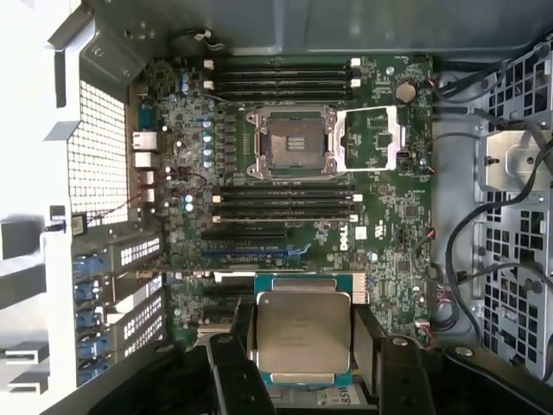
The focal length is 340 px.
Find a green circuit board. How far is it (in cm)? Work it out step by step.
Position in the image: (240, 157)
Endpoints: (160, 195), (430, 195)
Size in pixels = 430 - 160 = 270 px
Real size ≈ 28.7 cm
Distance from the camera = focal length × real size / size in pixels = 340 × 28.7 / 270 = 36.1 cm
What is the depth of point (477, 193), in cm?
37.6
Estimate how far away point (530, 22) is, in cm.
29.6
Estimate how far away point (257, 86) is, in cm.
35.4
